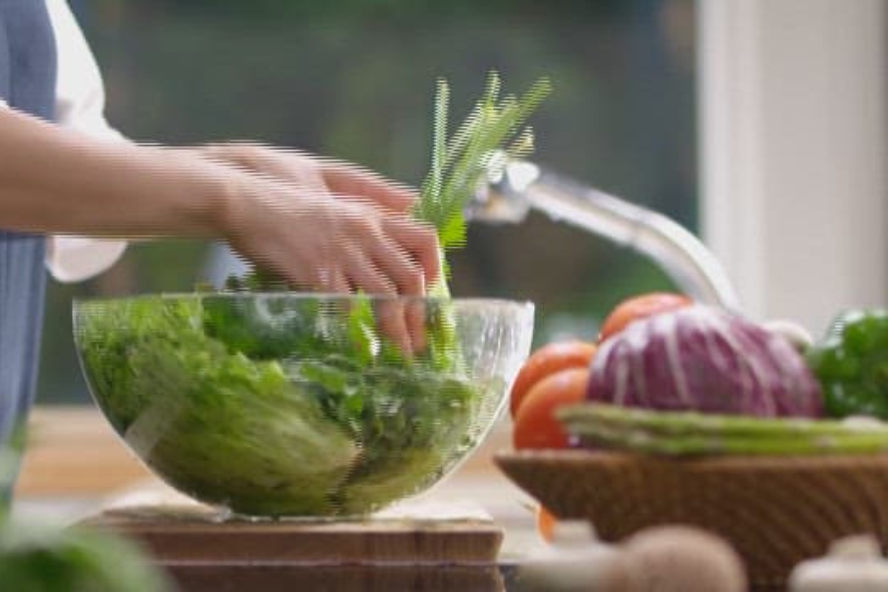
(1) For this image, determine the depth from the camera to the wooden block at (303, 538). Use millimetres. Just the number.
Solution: 1859
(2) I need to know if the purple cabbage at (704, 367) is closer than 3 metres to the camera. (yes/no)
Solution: Yes
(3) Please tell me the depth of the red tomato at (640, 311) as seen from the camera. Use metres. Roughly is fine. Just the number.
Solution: 2.00
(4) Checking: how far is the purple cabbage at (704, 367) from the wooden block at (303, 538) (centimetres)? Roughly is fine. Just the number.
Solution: 33
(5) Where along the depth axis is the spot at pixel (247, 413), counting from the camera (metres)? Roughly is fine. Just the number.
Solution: 1.90
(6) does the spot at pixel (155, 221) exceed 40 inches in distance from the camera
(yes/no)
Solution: Yes
